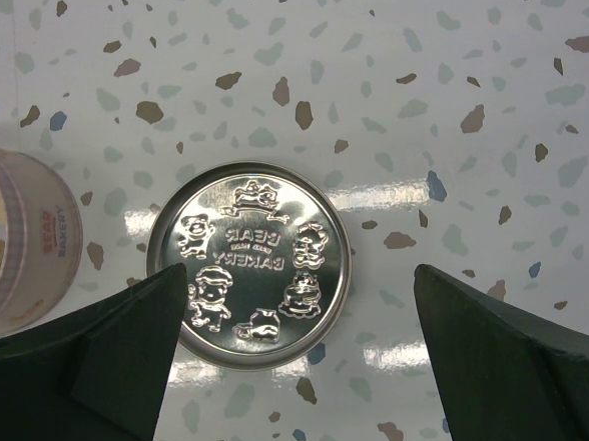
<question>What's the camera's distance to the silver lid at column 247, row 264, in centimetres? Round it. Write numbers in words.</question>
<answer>twenty-seven centimetres</answer>
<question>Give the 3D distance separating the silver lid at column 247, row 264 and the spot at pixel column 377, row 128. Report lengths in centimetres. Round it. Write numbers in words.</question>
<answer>thirteen centimetres</answer>
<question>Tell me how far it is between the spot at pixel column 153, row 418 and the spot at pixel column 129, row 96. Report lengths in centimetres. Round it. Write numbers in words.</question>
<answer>twenty-four centimetres</answer>
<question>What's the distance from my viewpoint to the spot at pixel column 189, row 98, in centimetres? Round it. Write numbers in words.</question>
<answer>twenty-nine centimetres</answer>
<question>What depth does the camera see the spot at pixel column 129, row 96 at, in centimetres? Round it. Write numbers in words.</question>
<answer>twenty-nine centimetres</answer>
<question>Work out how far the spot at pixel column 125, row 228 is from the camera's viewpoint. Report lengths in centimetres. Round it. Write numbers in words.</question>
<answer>twenty-eight centimetres</answer>
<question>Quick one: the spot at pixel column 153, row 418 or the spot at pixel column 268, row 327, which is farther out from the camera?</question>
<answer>the spot at pixel column 268, row 327</answer>
